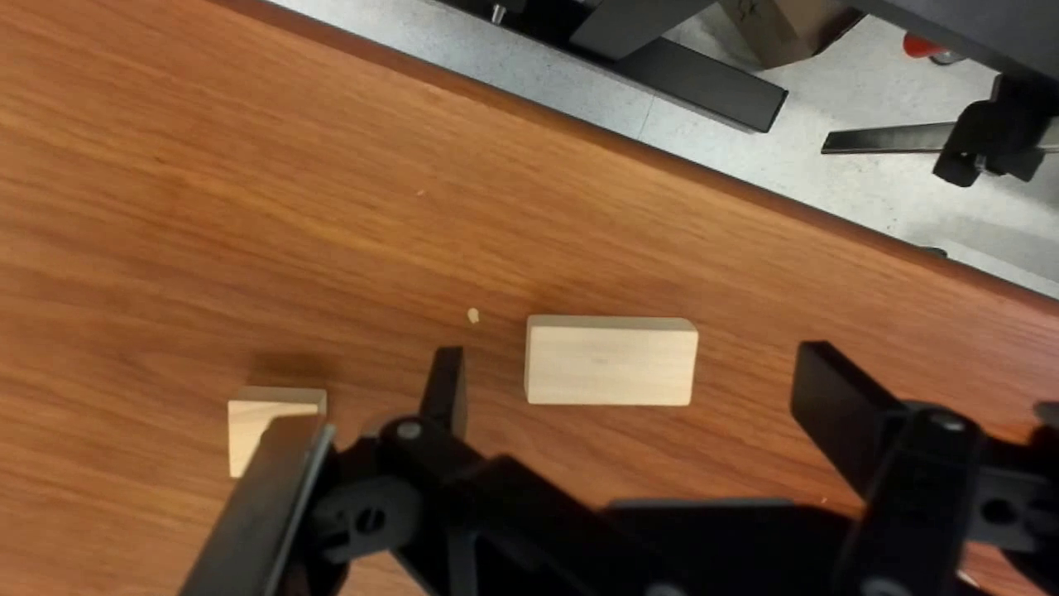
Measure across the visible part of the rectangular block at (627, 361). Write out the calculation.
Actual size ≈ 5.7 cm
Edges: (524, 359), (695, 363)
Apparent size = sqrt((695 - 524)^2 + (363 - 359)^2) = 171 px
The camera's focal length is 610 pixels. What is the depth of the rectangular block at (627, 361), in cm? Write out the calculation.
Distance = focal length * actual size / apparent size = 610 * 5.7 / 171 = 20.3 cm
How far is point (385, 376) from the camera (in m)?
0.223
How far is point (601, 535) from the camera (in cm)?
7.9
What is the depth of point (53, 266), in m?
0.205
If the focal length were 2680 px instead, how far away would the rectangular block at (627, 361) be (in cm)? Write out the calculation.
Distance = focal length * actual size / apparent size = 2680 * 5.7 / 171 = 89.3 cm
